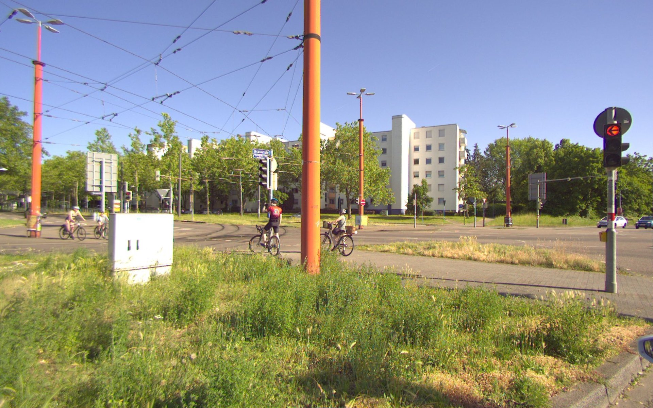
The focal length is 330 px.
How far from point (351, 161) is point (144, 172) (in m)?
45.7

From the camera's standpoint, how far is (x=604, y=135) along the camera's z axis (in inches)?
254

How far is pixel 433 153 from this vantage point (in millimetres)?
71315

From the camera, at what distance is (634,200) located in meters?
70.3

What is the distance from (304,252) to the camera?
7.55 m

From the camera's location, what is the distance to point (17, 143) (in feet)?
195

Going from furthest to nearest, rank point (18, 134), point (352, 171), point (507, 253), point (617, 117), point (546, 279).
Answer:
point (18, 134)
point (352, 171)
point (507, 253)
point (546, 279)
point (617, 117)

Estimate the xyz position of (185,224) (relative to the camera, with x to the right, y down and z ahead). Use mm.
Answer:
(-13833, 1683, 32396)

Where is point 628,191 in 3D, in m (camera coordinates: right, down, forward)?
(53.41, -2.56, 59.67)

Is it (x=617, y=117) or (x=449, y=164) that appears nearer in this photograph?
(x=617, y=117)

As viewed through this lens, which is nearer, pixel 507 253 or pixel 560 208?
pixel 507 253

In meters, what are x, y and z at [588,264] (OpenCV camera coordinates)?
(7.09, 1.52, 9.16)

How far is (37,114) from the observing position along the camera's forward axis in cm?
2012

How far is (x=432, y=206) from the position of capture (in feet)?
234

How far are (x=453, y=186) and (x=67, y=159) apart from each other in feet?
228

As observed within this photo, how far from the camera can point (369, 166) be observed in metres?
54.6

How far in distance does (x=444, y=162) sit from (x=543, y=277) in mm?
66454

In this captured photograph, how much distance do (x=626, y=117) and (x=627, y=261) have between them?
5.99 m

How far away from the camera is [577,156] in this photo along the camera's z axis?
57.2m

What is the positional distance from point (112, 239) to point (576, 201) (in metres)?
68.9

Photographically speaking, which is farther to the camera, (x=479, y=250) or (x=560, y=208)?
(x=560, y=208)

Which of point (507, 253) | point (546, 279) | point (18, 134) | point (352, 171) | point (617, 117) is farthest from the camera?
point (18, 134)

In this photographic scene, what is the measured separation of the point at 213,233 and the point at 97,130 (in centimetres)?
4649
